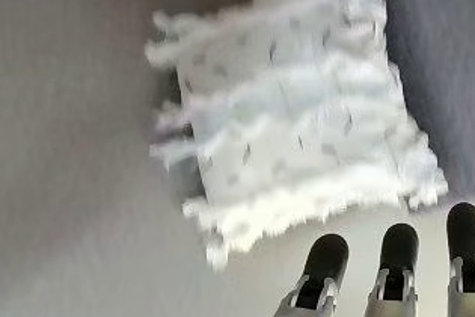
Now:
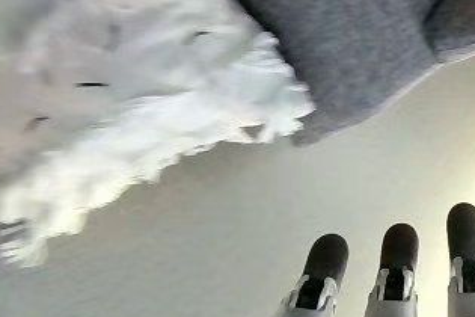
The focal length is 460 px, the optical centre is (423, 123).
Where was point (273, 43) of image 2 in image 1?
[428, 141]
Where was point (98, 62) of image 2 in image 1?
[335, 139]
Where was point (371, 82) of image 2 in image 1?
out of view
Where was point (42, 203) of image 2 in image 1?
[243, 223]
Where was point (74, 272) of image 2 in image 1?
[239, 281]
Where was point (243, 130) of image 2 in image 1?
[398, 196]
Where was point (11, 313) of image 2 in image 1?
[199, 301]
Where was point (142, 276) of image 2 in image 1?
[276, 297]
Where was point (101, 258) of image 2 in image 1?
[255, 275]
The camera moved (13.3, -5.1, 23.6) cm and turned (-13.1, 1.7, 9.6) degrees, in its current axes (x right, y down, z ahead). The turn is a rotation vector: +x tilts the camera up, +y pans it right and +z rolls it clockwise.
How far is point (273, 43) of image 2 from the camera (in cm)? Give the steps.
In image 1: (428, 141)
Lens distortion: small
Without the rotation = (428, 141) rotated by (13.1, -1.7, -9.6) degrees = (408, 35)
Disparity in x = 408 − 273 = 135 px
Pixels from centre = 408 − 423 = -15 px
Depth = (focal length × move right − pixels from centre × move ahead) / disparity = (460 × 13.3 − (-15) × 23.6) / 135 = (6118 − (-354)) / 135 = 6472 / 135 = 47.9 cm
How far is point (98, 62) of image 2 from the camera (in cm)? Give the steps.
In image 1: (335, 139)
Lens distortion: small
Without the rotation = (335, 139) rotated by (13.1, -1.7, -9.6) degrees = (314, 49)
Disparity in x = 314 − 98 = 216 px
Pixels from centre = 314 − 423 = -109 px
Depth = (focal length × move right − pixels from centre × move ahead) / disparity = (460 × 13.3 − (-109) × 23.6) / 216 = (6118 − (-2572.4)) / 216 = 8690.4 / 216 = 40.2 cm
